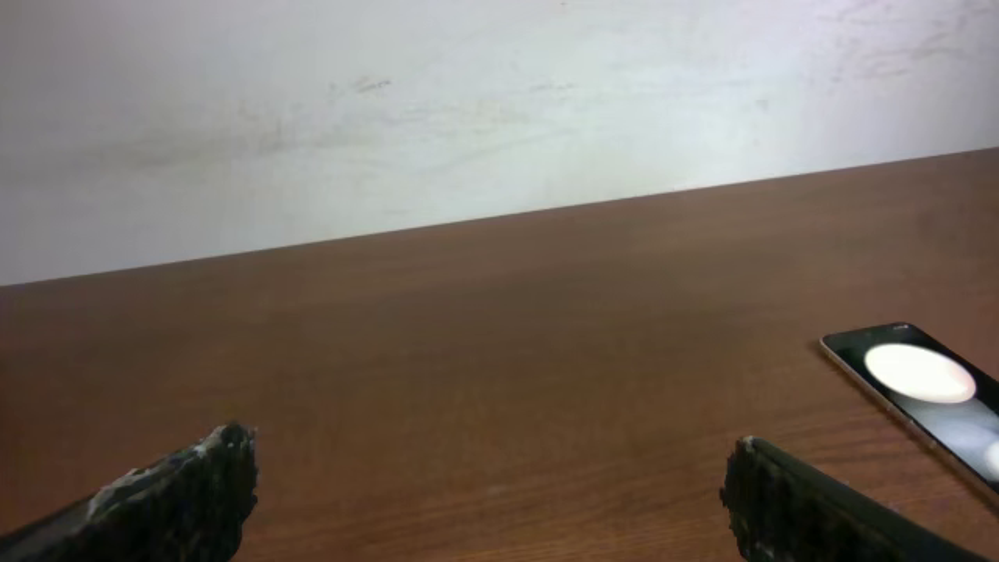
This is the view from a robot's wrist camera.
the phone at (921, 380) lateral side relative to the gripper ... right
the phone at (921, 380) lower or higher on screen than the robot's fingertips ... higher
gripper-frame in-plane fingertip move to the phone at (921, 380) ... 27 cm right and 13 cm down
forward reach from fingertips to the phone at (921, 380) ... 19 cm
